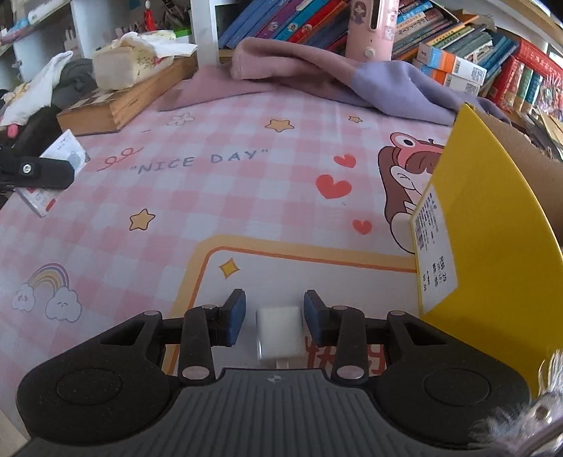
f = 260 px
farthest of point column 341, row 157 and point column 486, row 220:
point column 341, row 157
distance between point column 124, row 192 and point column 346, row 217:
21.5 centimetres
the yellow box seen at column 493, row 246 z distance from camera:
9.1 centimetres
